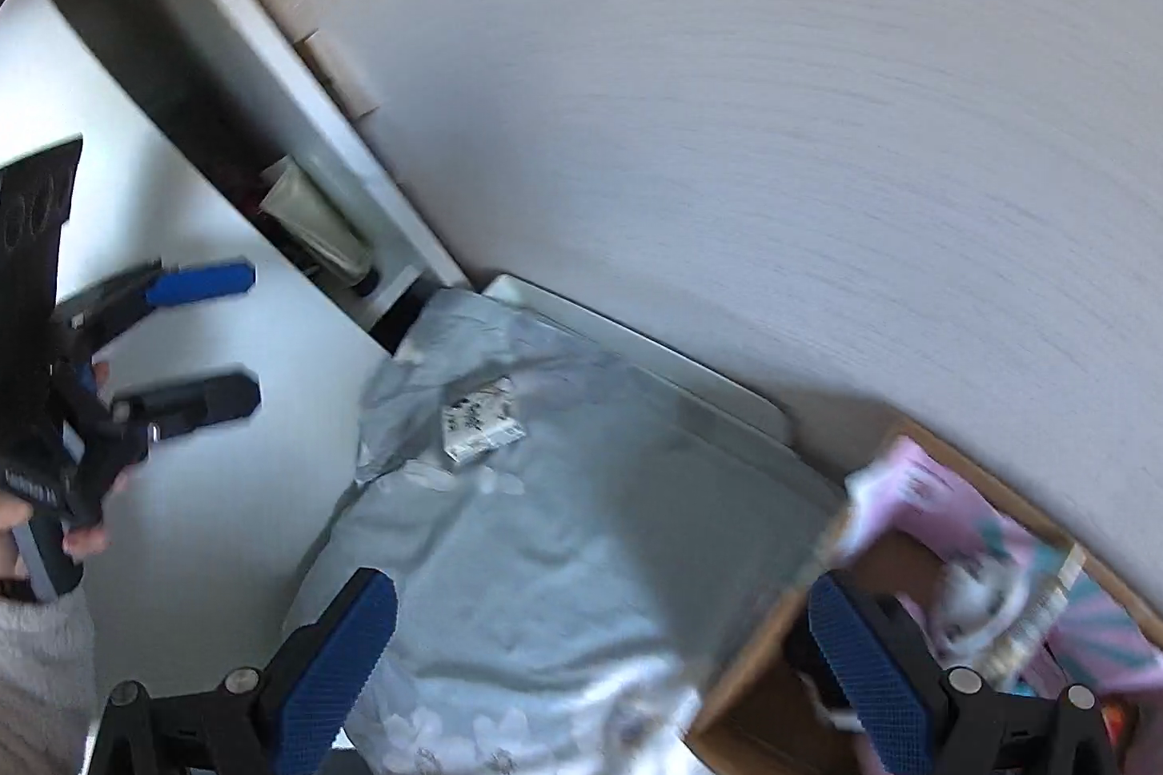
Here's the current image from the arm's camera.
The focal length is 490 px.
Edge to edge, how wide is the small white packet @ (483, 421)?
Something like 2.4 inches.
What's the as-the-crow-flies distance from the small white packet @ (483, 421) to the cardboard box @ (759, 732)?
Straight line: 11.3 inches.
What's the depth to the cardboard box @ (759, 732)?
Estimated at 9.2 inches.
